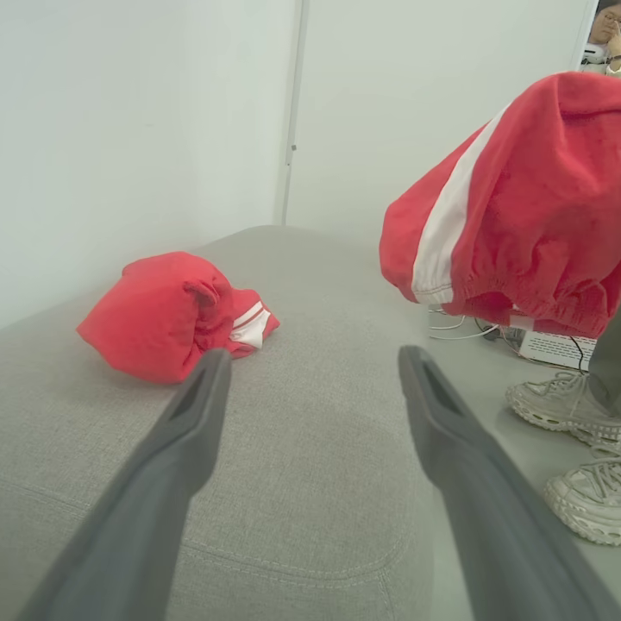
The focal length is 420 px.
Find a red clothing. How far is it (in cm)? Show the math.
Pixel: (511, 229)
Edge pixels: (483, 319), (565, 73)
Size in the image = sqrt((565 - 483)^2 + (319 - 73)^2) = 259 px
Actual size ≈ 15.7 cm
Distance = focal length * actual size / size in the image = 420 * 15.7 / 259 = 25.5 cm
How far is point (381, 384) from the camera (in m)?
0.479
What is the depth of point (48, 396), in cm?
38.5
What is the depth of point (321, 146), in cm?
151.3
